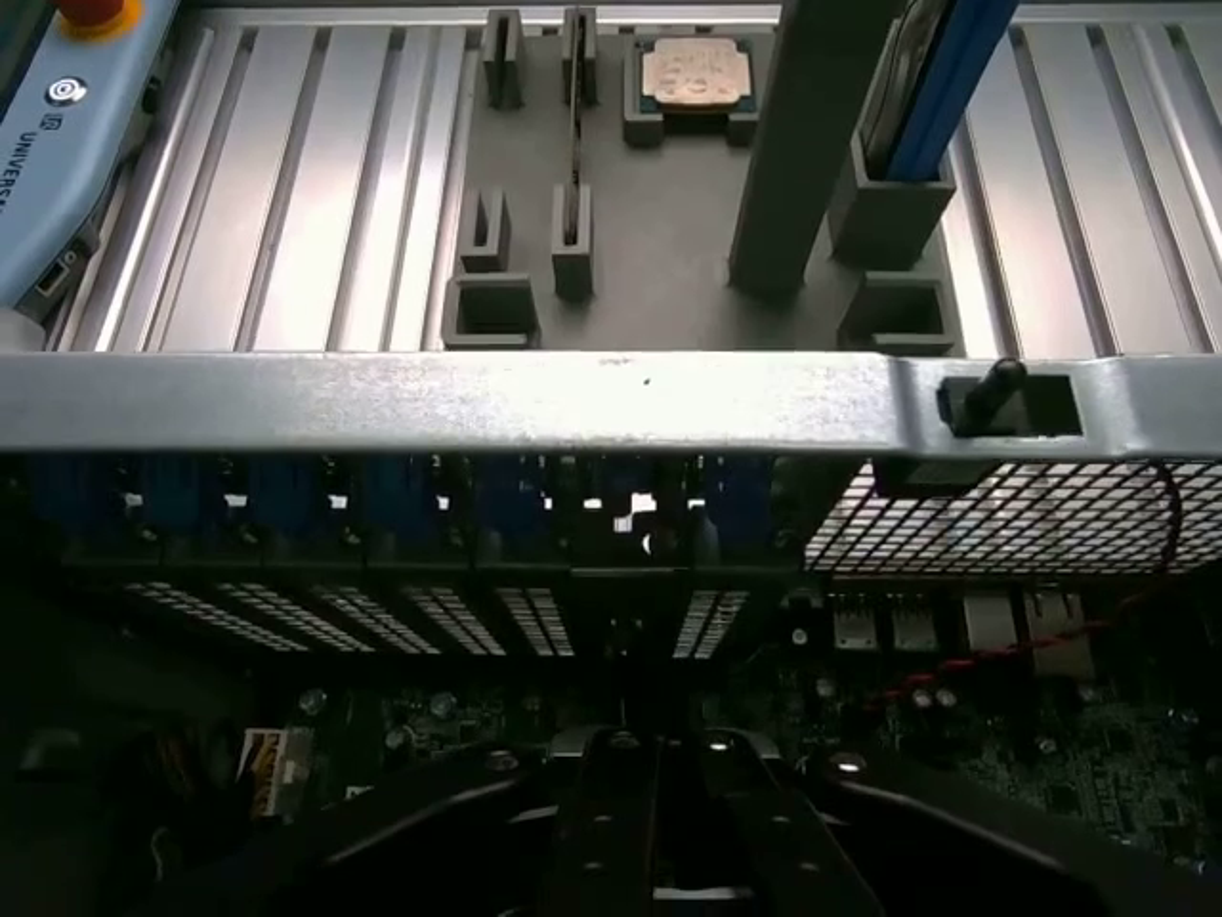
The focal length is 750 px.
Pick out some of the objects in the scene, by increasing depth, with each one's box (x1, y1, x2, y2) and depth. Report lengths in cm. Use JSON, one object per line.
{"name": "black toggle switch", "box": [953, 359, 1027, 436], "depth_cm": 10.3}
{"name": "blue plastic strip", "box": [703, 457, 771, 550], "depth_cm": 13.2}
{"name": "blue plastic strip", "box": [27, 455, 122, 539], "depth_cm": 13.3}
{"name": "blue plastic strip", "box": [359, 457, 439, 544], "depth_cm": 13.4}
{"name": "blue plastic strip", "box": [474, 457, 548, 544], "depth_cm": 13.4}
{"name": "blue plastic strip", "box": [139, 457, 225, 535], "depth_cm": 13.5}
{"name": "blue plastic strip", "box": [248, 457, 330, 537], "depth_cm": 13.6}
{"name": "green circuit board", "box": [699, 657, 1222, 871], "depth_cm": 22.4}
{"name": "green circuit board", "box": [290, 686, 590, 806], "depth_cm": 23.3}
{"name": "blue plastic strip", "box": [886, 0, 1018, 181], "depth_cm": 23.6}
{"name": "blue plastic strip", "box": [0, 0, 178, 308], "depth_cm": 31.3}
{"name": "copper square chip", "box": [642, 38, 752, 109], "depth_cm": 35.1}

